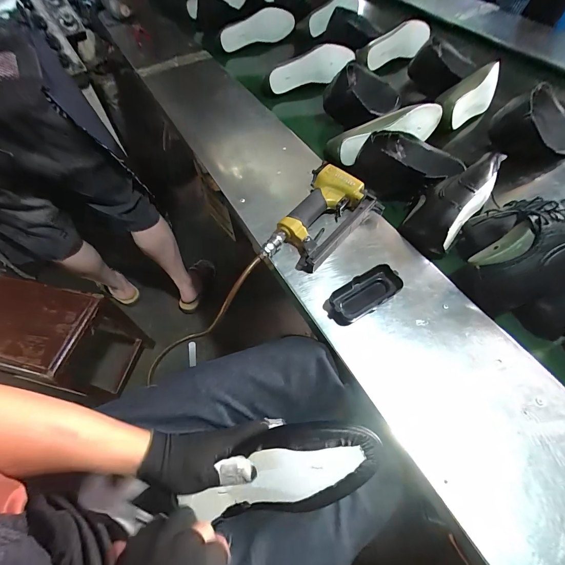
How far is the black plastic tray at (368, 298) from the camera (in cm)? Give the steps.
Edges: (329, 318), (396, 272)
Physical size across the line of sight ≈ 12.4 cm
Apparent size = √((396 - 329)² + (318 - 272)²) = 81 px
Focal length ≈ 310 px
Depth = focal length × physical size / apparent size = 310 × 12.4 / 81 = 47.5 cm
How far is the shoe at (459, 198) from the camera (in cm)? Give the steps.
Edges: (498, 152), (416, 249)
Physical size across the line of sight ≈ 22.9 cm
Apparent size = √((498 - 416)² + (249 - 152)²) = 127 px
Depth = focal length × physical size / apparent size = 310 × 22.9 / 127 = 55.9 cm
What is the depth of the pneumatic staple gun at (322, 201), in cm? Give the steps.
Edges: (357, 178), (295, 268)
Physical size across the line of sight ≈ 18.9 cm
Apparent size = √((357 - 295)² + (268 - 178)²) = 109 px
Depth = focal length × physical size / apparent size = 310 × 18.9 / 109 = 53.8 cm
